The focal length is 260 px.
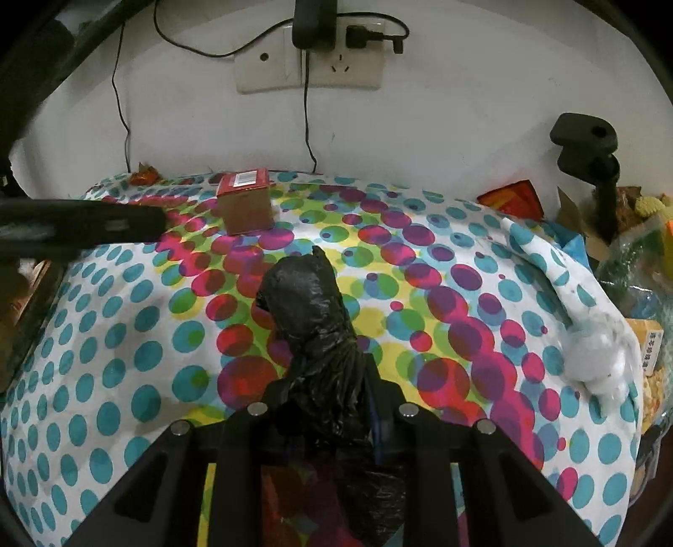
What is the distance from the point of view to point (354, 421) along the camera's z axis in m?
0.085

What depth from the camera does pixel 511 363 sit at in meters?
0.133

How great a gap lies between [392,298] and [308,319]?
0.260ft

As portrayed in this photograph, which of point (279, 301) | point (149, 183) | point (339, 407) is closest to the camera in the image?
point (339, 407)

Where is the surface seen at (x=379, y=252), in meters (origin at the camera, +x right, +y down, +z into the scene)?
(0.038, -0.030, 0.203)

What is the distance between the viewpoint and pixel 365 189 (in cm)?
27.3

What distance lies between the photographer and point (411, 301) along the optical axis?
16.8 cm

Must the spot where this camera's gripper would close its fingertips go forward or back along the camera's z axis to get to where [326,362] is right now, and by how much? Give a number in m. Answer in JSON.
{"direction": "back", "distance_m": 0.030}

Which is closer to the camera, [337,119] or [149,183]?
[337,119]

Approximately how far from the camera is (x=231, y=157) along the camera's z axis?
1.016 ft

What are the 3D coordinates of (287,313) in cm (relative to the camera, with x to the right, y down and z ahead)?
(-2.0, 1.0, 11.4)

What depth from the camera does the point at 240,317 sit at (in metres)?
0.161

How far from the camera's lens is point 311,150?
0.282m

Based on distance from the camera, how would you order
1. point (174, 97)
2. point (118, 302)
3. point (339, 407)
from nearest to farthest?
1. point (339, 407)
2. point (118, 302)
3. point (174, 97)

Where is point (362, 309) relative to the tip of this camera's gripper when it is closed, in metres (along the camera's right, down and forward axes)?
(0.019, -0.024, 0.036)

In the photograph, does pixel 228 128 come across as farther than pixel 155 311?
Yes

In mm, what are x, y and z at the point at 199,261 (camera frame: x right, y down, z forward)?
(-113, -25, 199)

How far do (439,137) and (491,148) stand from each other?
6.3 centimetres

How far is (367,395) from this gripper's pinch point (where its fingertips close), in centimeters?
4.2

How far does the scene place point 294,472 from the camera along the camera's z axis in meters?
0.099

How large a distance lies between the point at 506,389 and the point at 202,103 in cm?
43.8

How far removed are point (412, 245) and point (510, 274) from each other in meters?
0.094

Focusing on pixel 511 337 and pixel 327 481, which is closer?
pixel 327 481

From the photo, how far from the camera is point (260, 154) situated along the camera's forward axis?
0.981 ft

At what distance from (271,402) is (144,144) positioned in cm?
47.6

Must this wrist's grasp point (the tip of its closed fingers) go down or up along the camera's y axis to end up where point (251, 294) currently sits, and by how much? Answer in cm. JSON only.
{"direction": "up", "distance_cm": 3.4}

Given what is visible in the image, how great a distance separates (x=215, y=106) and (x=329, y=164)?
18.0 centimetres
